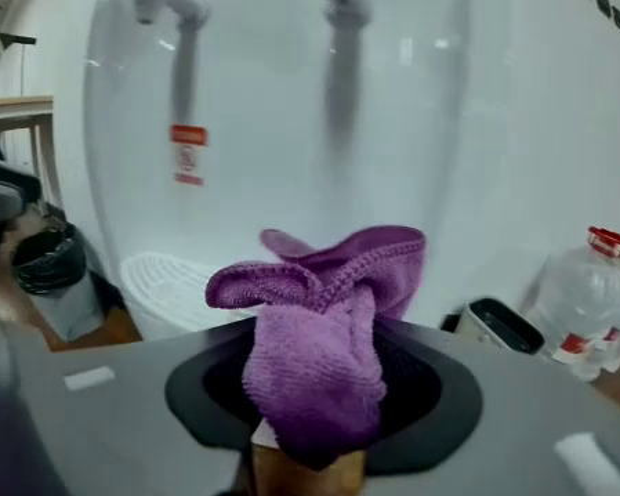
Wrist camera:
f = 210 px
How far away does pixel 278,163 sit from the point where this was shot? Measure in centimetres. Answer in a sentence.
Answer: The camera is separated from pixel 278,163 by 12.3 cm.
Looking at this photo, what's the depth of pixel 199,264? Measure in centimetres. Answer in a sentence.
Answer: Looking through the camera, pixel 199,264 is about 16.7 cm away.
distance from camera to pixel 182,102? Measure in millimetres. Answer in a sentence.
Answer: The distance from the camera to pixel 182,102 is 111 mm.
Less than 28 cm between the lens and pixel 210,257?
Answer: Yep
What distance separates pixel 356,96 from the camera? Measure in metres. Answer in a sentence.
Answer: The distance between the lens and pixel 356,96 is 0.097 m.
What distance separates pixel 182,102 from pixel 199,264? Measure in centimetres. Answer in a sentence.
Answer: From pixel 182,102 to pixel 199,264 it is 12.4 cm.
